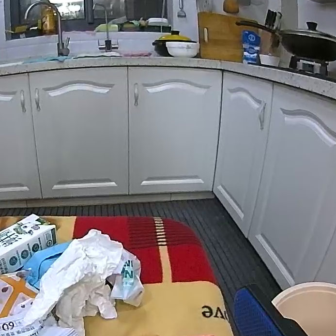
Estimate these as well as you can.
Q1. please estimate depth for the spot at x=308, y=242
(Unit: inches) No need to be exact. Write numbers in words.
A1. thirty-four inches

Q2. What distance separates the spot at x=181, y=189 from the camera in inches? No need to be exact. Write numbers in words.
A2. sixty-four inches

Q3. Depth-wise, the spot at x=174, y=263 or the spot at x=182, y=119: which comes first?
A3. the spot at x=174, y=263

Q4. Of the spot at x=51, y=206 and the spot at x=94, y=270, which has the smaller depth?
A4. the spot at x=94, y=270

